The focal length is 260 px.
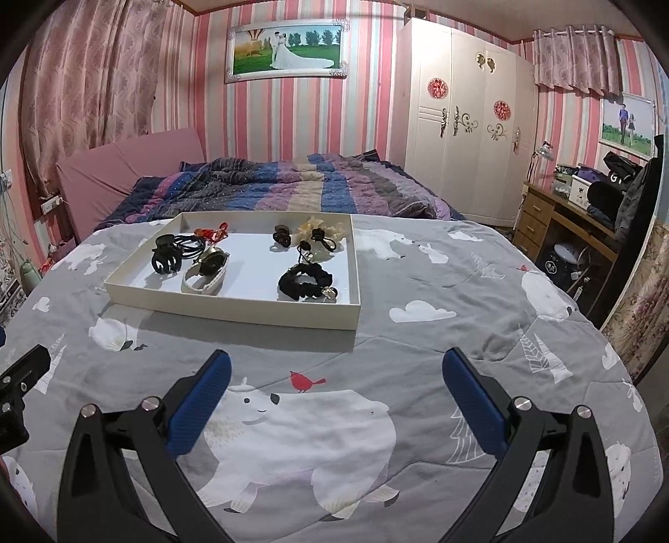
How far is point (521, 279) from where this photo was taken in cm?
34.9

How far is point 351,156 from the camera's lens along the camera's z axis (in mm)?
2664

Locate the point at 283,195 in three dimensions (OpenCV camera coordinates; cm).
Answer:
(-28.0, -42.9, 134.0)

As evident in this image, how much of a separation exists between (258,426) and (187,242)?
353 mm

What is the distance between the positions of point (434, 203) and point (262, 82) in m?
2.373

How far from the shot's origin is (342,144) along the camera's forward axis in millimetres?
2638

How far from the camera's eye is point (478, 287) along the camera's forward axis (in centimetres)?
32.7

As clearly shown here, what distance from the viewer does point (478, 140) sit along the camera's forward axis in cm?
203.6

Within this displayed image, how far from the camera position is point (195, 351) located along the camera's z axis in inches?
8.54

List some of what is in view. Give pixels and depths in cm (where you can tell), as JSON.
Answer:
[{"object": "white wardrobe", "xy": [460, 125], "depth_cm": 196.6}, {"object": "black scrunchie", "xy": [303, 282], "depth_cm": 31.7}, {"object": "red ornament", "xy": [213, 234], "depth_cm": 41.1}, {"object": "cream flower", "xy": [314, 226], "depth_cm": 39.4}, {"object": "cluttered wooden desk", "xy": [565, 209]}, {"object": "white watch", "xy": [207, 274], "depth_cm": 28.8}]

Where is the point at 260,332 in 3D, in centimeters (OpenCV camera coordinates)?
(-7.5, 5.9, 24.8)

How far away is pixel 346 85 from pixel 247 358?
9.675 ft

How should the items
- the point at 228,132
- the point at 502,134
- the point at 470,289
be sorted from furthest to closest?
the point at 228,132
the point at 502,134
the point at 470,289

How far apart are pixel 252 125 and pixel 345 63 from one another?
1251 mm

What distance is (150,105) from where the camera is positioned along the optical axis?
4.670 ft

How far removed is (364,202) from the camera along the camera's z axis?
48.38 inches

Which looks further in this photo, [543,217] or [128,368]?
[543,217]

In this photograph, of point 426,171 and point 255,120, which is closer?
point 426,171
